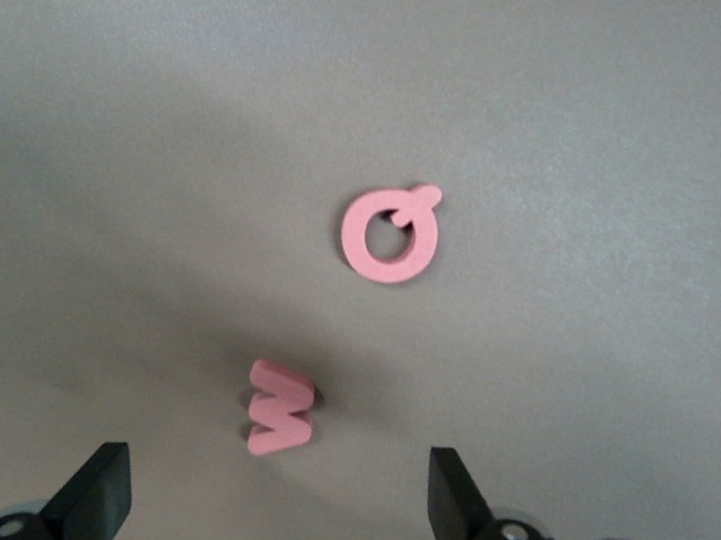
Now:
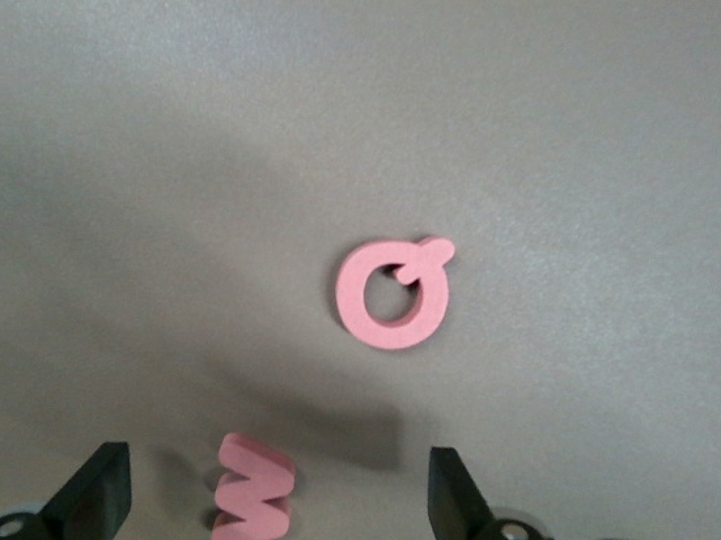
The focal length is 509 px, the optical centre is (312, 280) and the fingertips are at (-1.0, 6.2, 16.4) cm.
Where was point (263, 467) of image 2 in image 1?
[287, 386]
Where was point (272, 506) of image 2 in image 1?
[297, 418]
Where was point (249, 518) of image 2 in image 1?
[278, 428]
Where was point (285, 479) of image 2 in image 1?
[306, 396]
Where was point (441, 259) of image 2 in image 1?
[430, 203]
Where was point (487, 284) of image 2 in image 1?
[472, 223]
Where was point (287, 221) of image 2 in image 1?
[296, 177]
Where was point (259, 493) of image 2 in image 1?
[285, 408]
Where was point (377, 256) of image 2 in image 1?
[375, 204]
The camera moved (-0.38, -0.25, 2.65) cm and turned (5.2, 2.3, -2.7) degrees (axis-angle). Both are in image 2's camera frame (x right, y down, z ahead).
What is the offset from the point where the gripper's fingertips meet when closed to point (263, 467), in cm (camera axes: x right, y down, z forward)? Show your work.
Same point in image 1: (287, 386)
Lens distortion: small
With the camera's turn undone = (287, 386) rotated by (-5.2, -2.3, 2.7) degrees = (259, 434)
Shift in y = 434 - 467 = -33 px
Pixels from centre = 434 - 280 = 154 px
Depth = (focal length × move down - pixels from centre × move ahead) / shift = (509 × (-0.25) - 154 × 2.65) / (-33) = (-127.25 - 408.1) / (-33) = -535.35 / (-33) = 16.2 cm
Right of the camera = (x - centre x) × depth / focal length = (263 - 312) × 16.2 / 509 = -1.6 cm
Down from the camera = (y - centre y) × depth / focal length = (467 - 280) × 16.2 / 509 = 6.0 cm
Offset = (right, down, depth) - fingertips = (-1.6, 6.0, 16.2) - (-1.0, 6.2, 16.4) = (-0.6, -0.2, -0.2) cm
If I closed now, would that point be between the fingertips? yes
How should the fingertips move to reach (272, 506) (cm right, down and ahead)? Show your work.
Same point in image 1: (297, 418)
Lens distortion: small
With the camera's turn undone = (297, 418) rotated by (-5.2, -2.3, 2.7) degrees = (268, 468)
Shift in y = 468 - 506 = -38 px
Pixels from centre = 468 - 280 = 188 px
Depth = (focal length × move down - pixels from centre × move ahead) / shift = (509 × (-0.25) - 188 × 2.65) / (-38) = (-127.25 - 498.2) / (-38) = -625.45 / (-38) = 16.5 cm
Right of the camera = (x - centre x) × depth / focal length = (272 - 312) × 16.5 / 509 = -1.3 cm
Down from the camera = (y - centre y) × depth / focal length = (506 - 280) × 16.5 / 509 = 7.3 cm
Offset = (right, down, depth) - fingertips = (-1.3, 7.3, 16.5) - (-1.0, 6.2, 16.4) = (-0.3, 1.1, 0.1) cm
If I closed now, would that point be between the fingertips? maybe
